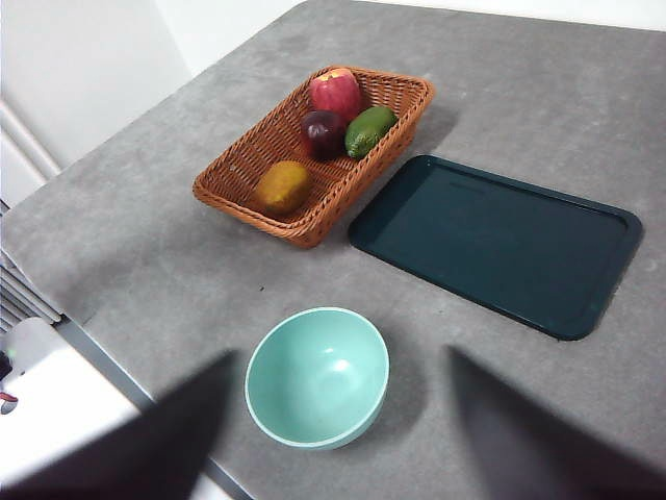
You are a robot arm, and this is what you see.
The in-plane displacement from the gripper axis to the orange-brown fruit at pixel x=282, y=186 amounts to 7 cm left and 6 cm down.
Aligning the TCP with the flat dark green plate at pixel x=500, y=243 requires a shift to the right.
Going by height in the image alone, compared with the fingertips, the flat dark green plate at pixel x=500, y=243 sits higher.
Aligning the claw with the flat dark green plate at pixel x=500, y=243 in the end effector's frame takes 16 cm right and 10 cm down.
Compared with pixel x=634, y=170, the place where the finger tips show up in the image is lower.
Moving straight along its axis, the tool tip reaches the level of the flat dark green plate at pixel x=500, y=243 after 35 cm.
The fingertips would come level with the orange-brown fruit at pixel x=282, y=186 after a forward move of 42 cm.
